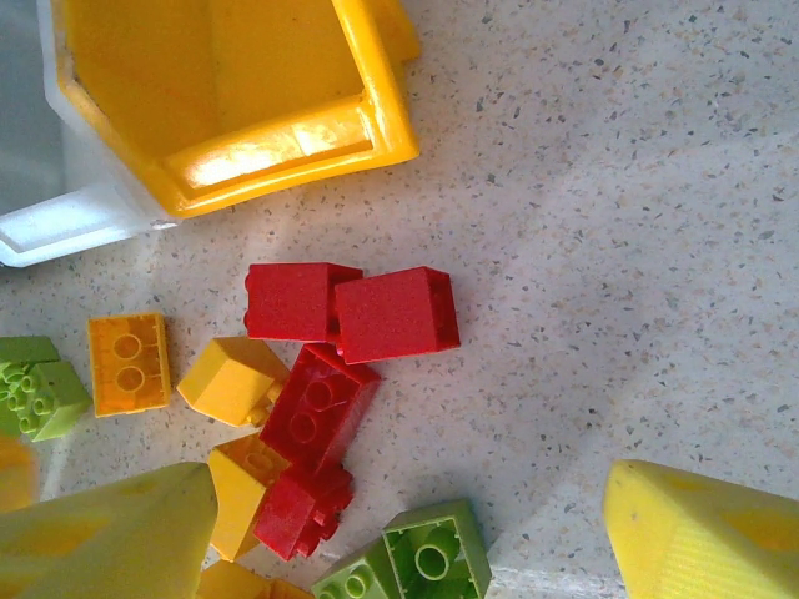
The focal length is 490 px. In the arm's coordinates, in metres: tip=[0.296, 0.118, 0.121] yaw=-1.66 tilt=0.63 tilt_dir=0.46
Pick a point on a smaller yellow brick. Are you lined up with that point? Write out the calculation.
Smaller yellow brick: pixel (245, 467)
Going straight down, the gripper lands at: (506, 407)
Offset right in the picture ≈ -0.105 m
Offset up in the picture ≈ -0.025 m
Picture right, in the arm's axes = (cos(yaw), sin(yaw)) = (cos(-1.66), sin(-1.66)) = (-0.089, -0.996)
Picture up, in the arm's axes = (-sin(yaw), cos(yaw)) = (0.996, -0.089)
Move = offset right * picture right + offset up * picture up = -0.105 * (-0.089, -0.996) + (-0.025) * (0.996, -0.089) = (-0.016, 0.107) m
New position = tip + move = (0.296, 0.118) + (-0.016, 0.107) = (0.280, 0.225) m
Length of the move = sqrt((-0.016)^2 + 0.107^2) = 0.108 m
Lined up (within 0.02 m)? 0.108 >= 0.02, so no
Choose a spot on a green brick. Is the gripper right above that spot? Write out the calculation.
Green brick: pixel (433, 543)
Going straight down, the gripper lands at: (506, 407)
Offset right in the picture ≈ -0.024 m
Offset up in the picture ≈ -0.048 m
Picture right, in the arm's axes = (cos(yaw), sin(yaw)) = (cos(-1.66), sin(-1.66)) = (-0.089, -0.996)
Picture up, in the arm's axes = (-sin(yaw), cos(yaw)) = (0.996, -0.089)
Move = offset right * picture right + offset up * picture up = -0.024 * (-0.089, -0.996) + (-0.048) * (0.996, -0.089) = (-0.046, 0.028) m
New position = tip + move = (0.296, 0.118) + (-0.046, 0.028) = (0.250, 0.146) m
Length of the move = sqrt((-0.046)^2 + 0.028^2) = 0.054 m
Lined up (within 0.02 m)? 0.054 >= 0.02, so no
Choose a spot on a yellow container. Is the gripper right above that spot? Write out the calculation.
Yellow container: pixel (229, 102)
Going straight down, the gripper lands at: (506, 407)
Offset right in the picture ≈ -0.133 m
Offset up in the picture ≈ 0.148 m
Picture right, in the arm's axes = (cos(yaw), sin(yaw)) = (cos(-1.66), sin(-1.66)) = (-0.089, -0.996)
Picture up, in the arm's axes = (-sin(yaw), cos(yaw)) = (0.996, -0.089)
Move = offset right * picture right + offset up * picture up = -0.133 * (-0.089, -0.996) + 0.148 * (0.996, -0.089) = (0.159, 0.119) m
New position = tip + move = (0.296, 0.118) + (0.159, 0.119) = (0.455, 0.237) m
Length of the move = sqrt(0.159^2 + 0.119^2) = 0.199 m
Lined up (within 0.02 m)? 0.199 >= 0.02, so no
